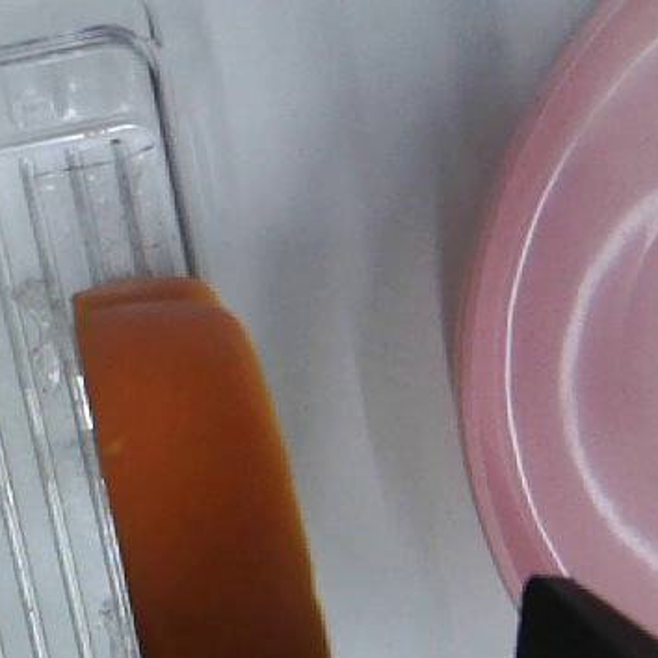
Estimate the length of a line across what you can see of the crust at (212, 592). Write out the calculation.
Actual size: about 1.7 cm
Edges: (133, 609), (311, 572)
Size in the image = sqrt((311 - 133)^2 + (609 - 572)^2) = 182 px
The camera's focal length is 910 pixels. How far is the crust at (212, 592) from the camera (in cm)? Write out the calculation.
Distance = focal length * actual size / size in the image = 910 * 1.7 / 182 = 8.5 cm
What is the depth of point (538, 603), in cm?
11.2
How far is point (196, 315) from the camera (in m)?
0.098
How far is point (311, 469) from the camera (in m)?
0.221
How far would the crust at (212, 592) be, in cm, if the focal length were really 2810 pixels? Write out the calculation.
Distance = focal length * actual size / size in the image = 2810 * 1.7 / 182 = 26.2 cm
